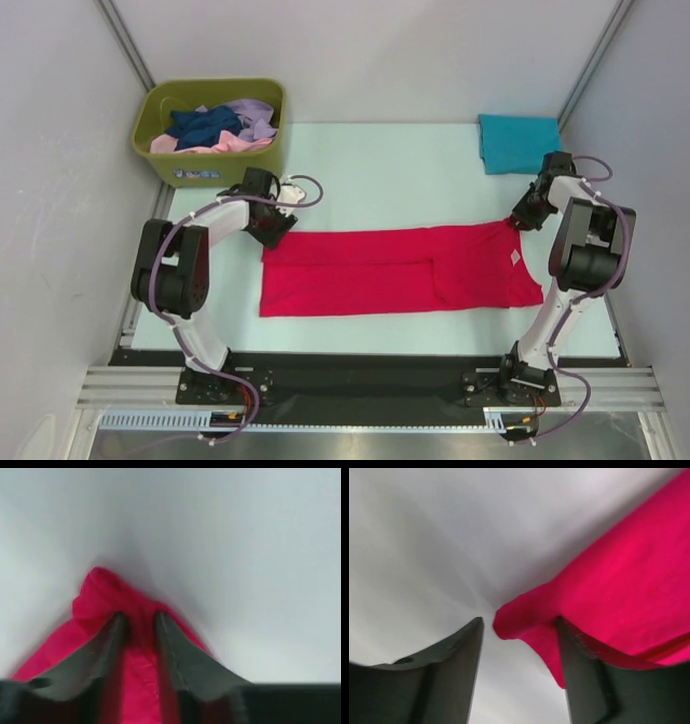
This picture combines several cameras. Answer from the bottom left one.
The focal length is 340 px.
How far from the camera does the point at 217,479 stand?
0.371ft

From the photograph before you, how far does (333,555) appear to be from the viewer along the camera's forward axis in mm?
123

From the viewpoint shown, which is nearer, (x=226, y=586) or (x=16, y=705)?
(x=16, y=705)

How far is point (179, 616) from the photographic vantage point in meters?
0.146

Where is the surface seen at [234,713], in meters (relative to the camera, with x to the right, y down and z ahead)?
(0.007, 0.013, 0.037)

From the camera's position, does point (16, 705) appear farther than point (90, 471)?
No

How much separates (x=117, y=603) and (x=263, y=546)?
6.3 cm

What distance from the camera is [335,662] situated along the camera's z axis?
5.90 inches

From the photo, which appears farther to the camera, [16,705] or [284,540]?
[284,540]

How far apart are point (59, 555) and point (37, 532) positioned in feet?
0.040

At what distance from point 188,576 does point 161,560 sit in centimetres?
1.2

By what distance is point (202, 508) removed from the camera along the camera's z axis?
11.9 cm

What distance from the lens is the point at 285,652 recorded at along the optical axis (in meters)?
0.150

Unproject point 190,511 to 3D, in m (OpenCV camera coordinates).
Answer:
(0.007, -0.029, 0.120)

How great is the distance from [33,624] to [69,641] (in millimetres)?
22

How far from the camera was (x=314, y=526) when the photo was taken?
11.8cm

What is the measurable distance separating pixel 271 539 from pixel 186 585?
1.43 inches

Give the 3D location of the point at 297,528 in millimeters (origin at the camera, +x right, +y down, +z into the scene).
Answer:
(43, -23, 119)

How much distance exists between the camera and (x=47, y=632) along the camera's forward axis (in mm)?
162

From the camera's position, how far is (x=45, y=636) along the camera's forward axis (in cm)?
16.4
